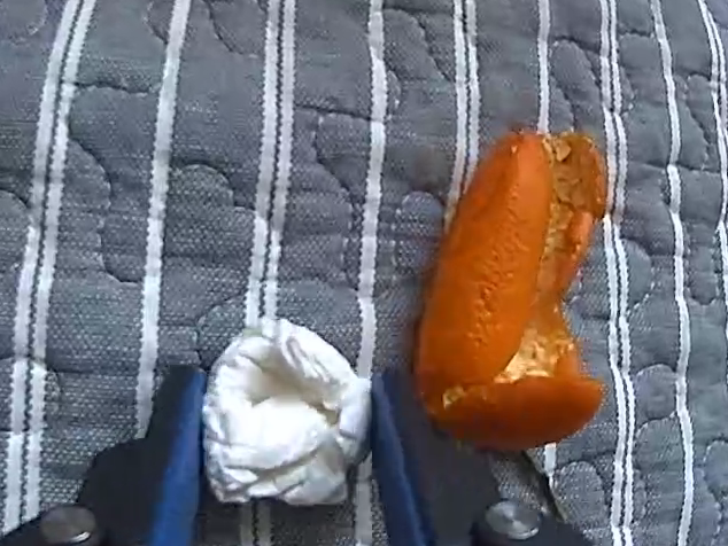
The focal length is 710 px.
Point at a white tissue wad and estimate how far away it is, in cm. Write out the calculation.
Location: (287, 431)
Edges: (282, 501), (289, 321)
Size in pixels = √((289 − 282)² + (501 − 321)²) = 180 px
True size ≈ 3.2 cm
Depth = focal length × true size ÷ size in pixels = 710 × 3.2 ÷ 180 = 12.6 cm
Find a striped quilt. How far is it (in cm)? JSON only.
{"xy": [111, 205], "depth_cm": 12.9}
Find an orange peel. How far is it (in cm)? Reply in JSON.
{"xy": [504, 298], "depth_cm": 12.6}
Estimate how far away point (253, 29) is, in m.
0.15
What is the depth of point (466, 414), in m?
0.12
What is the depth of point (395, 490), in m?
0.10
